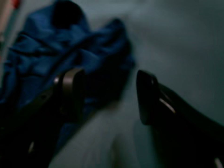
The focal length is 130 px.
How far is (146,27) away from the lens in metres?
0.160

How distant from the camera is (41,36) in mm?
260

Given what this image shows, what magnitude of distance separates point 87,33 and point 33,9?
0.939ft

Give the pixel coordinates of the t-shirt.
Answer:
(58,54)

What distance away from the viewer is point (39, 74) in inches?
11.21

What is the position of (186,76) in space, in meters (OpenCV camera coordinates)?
(0.073, -0.007, 0.126)

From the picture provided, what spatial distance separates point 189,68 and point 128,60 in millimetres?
66

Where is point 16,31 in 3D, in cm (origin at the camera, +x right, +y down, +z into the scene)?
(-32.8, -18.0, 43.1)

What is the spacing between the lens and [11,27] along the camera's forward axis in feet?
1.538

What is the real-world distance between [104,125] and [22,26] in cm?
44.3

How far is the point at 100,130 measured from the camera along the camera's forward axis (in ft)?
0.579

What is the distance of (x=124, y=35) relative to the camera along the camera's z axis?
15.9 centimetres

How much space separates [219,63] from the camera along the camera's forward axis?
0.375 feet

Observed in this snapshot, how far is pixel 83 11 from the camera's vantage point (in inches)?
9.23

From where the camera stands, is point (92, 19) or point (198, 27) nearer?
point (198, 27)

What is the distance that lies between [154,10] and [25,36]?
317 millimetres

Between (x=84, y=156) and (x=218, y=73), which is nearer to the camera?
(x=218, y=73)

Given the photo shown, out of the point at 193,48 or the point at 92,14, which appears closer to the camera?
the point at 193,48
